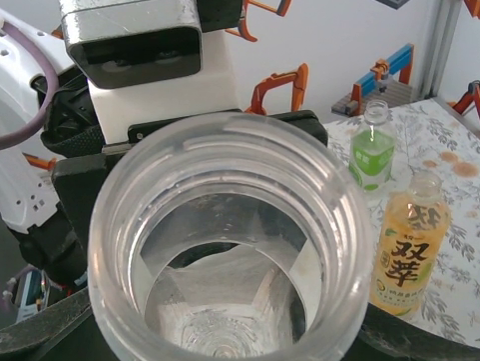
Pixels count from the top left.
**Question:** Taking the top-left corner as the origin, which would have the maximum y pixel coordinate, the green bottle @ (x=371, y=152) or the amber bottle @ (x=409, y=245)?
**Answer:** the amber bottle

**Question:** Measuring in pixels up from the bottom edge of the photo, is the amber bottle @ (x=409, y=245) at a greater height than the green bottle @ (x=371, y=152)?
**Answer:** no

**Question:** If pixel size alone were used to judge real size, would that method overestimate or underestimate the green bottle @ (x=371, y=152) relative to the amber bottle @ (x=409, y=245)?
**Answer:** underestimate

